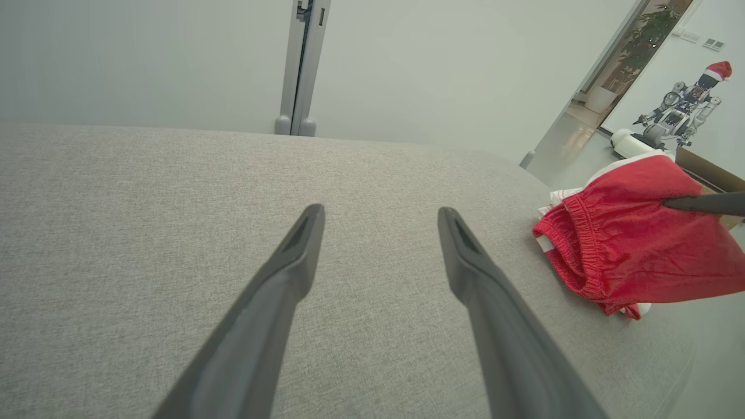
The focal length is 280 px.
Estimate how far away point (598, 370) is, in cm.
26.7
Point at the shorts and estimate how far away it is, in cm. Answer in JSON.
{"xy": [629, 245], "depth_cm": 30.2}
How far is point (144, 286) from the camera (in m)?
0.187
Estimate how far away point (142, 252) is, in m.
0.204
